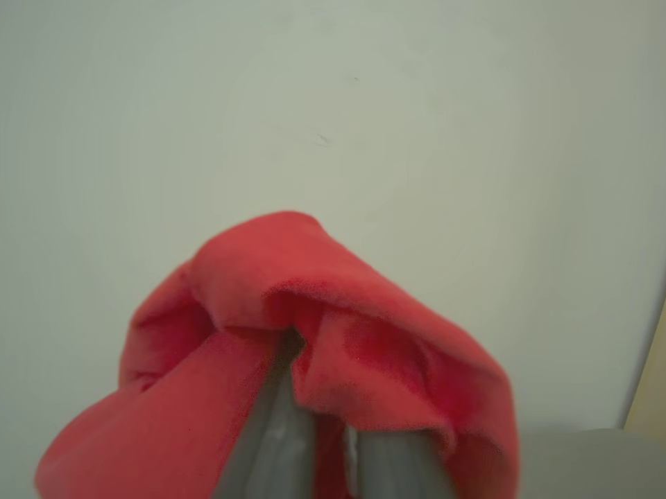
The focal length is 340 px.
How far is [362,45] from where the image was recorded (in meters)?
0.50

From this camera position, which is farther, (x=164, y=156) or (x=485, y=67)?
(x=485, y=67)

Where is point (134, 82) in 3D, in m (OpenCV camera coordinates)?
(-0.252, -0.213, 0.432)

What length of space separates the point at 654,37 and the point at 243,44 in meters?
0.78

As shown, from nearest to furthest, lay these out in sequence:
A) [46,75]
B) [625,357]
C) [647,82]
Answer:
[46,75] → [647,82] → [625,357]

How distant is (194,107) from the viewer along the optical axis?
45.9cm

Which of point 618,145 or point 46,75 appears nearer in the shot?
point 46,75

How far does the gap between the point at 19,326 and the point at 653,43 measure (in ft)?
3.90

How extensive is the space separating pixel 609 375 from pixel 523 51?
35.35 inches

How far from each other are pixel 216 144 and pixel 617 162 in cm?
83.8

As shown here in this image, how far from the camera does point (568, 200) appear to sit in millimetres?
698

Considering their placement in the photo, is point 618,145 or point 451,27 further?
point 618,145

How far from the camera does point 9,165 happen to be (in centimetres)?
41.6

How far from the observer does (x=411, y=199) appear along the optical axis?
58.8 centimetres

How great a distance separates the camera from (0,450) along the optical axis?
48.6 centimetres

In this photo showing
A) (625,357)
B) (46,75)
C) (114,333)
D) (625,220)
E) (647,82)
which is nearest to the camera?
(46,75)

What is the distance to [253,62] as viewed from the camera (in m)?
0.46

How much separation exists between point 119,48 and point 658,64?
0.96m

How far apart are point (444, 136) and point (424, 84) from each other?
0.299 ft

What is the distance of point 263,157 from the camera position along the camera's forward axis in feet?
1.65

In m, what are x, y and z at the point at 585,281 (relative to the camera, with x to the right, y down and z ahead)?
(0.606, 0.078, 0.775)

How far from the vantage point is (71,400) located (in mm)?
503

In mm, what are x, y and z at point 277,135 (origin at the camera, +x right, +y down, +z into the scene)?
(-81, -168, 499)
